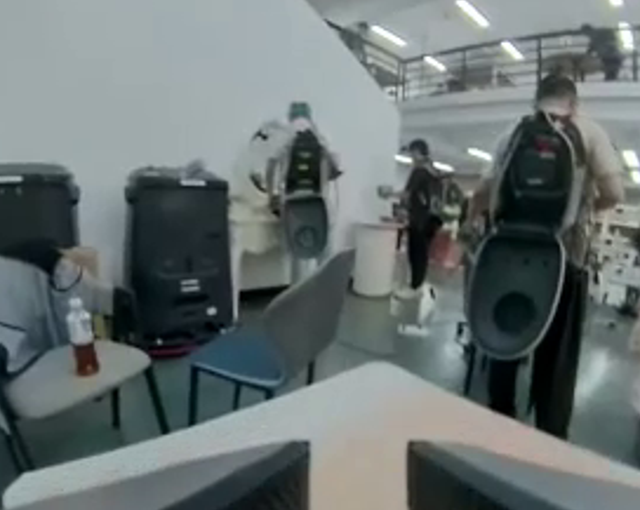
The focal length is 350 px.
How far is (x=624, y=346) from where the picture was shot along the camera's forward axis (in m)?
2.379

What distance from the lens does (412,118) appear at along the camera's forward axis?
584.7 centimetres

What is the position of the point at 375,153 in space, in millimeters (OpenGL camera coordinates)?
(609, 1140, -3855)

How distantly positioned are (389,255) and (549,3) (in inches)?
278.64

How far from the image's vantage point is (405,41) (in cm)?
835.5

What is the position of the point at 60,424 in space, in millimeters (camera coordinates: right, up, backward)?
(-1102, -694, -1229)

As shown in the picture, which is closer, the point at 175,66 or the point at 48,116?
the point at 48,116

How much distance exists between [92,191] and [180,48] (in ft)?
3.865

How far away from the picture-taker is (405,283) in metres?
3.845

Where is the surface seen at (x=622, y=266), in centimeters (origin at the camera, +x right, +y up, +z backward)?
(411.8, -12.7, -387.1)

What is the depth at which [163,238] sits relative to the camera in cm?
181.2

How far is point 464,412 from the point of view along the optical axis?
49.9cm

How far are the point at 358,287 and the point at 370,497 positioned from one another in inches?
129.20

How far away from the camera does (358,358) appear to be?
2165mm

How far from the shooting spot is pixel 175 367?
1806 mm

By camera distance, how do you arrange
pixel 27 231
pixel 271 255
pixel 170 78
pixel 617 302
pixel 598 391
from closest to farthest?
pixel 27 231 → pixel 598 391 → pixel 170 78 → pixel 271 255 → pixel 617 302

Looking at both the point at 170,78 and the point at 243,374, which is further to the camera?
the point at 170,78

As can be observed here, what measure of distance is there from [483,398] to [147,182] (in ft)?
7.055

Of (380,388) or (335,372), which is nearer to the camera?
(380,388)

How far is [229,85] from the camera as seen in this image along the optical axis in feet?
8.561

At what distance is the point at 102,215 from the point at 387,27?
858.5 cm

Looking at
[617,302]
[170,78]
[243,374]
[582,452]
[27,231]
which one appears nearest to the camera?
[582,452]

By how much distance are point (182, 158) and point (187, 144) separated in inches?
4.34
